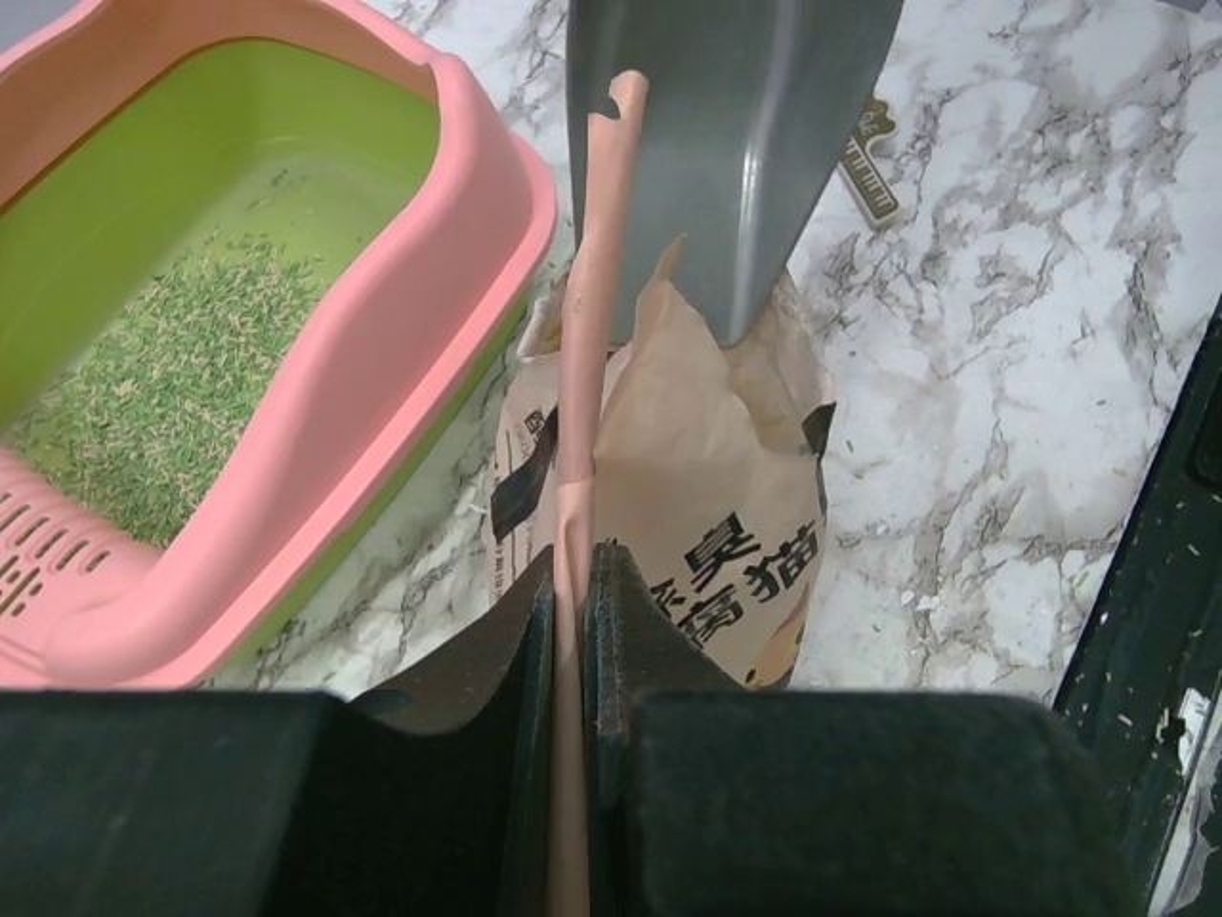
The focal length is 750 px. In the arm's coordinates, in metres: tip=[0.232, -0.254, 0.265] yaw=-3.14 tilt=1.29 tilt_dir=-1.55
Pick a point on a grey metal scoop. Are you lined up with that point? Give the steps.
Grey metal scoop: pixel (760, 85)
Spot straight below the gripper: (581, 561)
Error right in the picture ≈ 0.047 m
Error up in the picture ≈ 0.132 m
Picture right, in the arm's axes = (cos(yaw), sin(yaw)) = (cos(-3.14), sin(-3.14)) = (-1.000, -0.002)
Picture up, in the arm's axes = (-sin(yaw), cos(yaw)) = (0.002, -1.000)
Move = error right × picture right + error up × picture up = 0.047 × (-1.000, -0.002) + 0.132 × (0.002, -1.000) = (-0.047, -0.132) m
Goal = tip + move = (0.232, -0.254) + (-0.047, -0.132) = (0.185, -0.386) m
Distance to move = √((-0.047)² + (-0.132)²) = 0.140 m
Lined up (within 0.02 m)? 0.140 ≥ 0.02, so no
